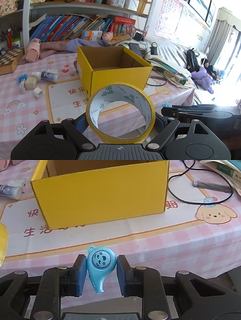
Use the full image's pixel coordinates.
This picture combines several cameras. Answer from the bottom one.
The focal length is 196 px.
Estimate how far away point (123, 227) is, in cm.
37.6
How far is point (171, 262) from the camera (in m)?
0.349
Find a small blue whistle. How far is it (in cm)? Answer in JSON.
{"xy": [99, 266], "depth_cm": 12.6}
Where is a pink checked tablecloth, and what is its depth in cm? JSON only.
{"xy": [159, 237], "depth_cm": 34.6}
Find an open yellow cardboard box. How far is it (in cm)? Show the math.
Location: (100, 178)
Edges: (32, 189), (169, 166)
Size in the image = sqrt((169 - 32)**2 + (189 - 166)**2) = 139 px
True size ~ 24.3 cm
Depth = focal length * true size / size in the image = 196 * 24.3 / 139 = 34.3 cm
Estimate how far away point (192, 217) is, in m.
0.372
